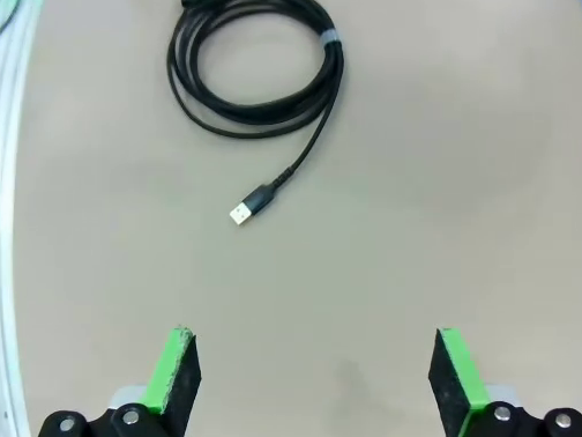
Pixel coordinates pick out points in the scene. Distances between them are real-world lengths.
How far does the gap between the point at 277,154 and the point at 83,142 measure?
16.9 cm

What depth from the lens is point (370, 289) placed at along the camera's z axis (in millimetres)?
309

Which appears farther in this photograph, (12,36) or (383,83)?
(12,36)

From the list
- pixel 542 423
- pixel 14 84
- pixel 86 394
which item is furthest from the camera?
pixel 14 84

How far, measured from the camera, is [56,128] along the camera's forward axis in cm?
33.3

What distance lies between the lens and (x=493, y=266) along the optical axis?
31.0cm

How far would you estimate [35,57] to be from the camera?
13.63 inches

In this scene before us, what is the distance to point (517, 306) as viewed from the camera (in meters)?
0.305

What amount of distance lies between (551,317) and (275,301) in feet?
0.768

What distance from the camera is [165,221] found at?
318 mm

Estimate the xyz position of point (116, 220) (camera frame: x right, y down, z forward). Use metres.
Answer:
(-0.140, 0.000, 0.319)

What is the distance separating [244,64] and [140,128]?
0.102 m

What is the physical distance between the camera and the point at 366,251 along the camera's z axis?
0.313m

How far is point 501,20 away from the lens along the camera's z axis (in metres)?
0.347

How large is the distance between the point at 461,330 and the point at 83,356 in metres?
0.304

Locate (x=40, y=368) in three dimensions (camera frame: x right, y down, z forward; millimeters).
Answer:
(-215, 125, 299)

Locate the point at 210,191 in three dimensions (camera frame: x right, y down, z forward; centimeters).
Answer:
(-6.2, -2.1, 32.1)

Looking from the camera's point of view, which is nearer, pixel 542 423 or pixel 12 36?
pixel 542 423

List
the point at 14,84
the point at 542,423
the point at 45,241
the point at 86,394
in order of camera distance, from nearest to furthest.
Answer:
the point at 542,423
the point at 86,394
the point at 45,241
the point at 14,84

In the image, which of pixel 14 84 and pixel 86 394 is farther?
pixel 14 84

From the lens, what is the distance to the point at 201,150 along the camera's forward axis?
1.071ft

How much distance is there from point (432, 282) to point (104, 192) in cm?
27.2

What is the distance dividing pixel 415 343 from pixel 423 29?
0.272 metres
